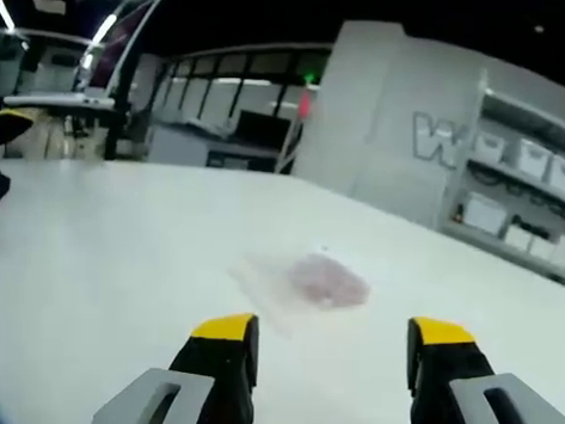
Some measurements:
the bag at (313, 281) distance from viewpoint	24 centimetres.
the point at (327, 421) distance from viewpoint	11 centimetres.
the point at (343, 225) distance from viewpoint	55 centimetres.
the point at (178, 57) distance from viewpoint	470 centimetres.
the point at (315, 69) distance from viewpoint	334 centimetres.
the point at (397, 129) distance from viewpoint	237 centimetres.
